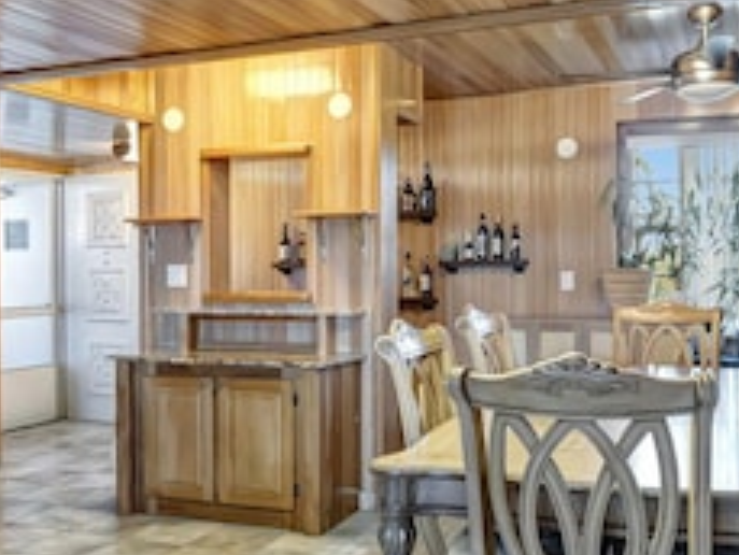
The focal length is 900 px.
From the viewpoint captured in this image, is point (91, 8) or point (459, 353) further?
point (459, 353)

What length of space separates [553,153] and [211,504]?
10.6ft

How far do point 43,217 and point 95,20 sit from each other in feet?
15.8

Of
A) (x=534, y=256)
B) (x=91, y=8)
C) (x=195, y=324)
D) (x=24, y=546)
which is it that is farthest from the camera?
(x=534, y=256)

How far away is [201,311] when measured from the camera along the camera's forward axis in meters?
5.07

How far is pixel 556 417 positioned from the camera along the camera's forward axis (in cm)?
184

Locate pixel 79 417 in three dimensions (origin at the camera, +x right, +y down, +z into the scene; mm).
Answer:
(-2577, 1250, 8006)

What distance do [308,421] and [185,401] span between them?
71cm

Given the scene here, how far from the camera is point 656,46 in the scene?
517 centimetres

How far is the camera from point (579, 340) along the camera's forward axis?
607cm

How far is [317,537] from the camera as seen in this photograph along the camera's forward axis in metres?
4.47

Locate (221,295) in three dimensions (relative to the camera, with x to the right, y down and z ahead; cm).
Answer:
(-84, 10, 513)

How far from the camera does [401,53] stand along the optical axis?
5.13 metres

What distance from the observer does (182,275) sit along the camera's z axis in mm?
5288

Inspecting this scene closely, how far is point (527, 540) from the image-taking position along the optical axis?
194cm

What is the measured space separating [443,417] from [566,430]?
1.58m

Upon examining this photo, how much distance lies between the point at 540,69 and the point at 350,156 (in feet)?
5.03

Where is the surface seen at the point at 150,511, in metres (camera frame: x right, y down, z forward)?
(-1.19, 1.27, 4.88)

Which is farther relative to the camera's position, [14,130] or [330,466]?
[14,130]

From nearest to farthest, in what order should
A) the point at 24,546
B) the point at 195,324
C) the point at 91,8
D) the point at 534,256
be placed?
the point at 91,8 < the point at 24,546 < the point at 195,324 < the point at 534,256

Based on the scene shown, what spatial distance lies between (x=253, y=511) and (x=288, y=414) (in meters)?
0.56

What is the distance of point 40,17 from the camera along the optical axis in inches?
135
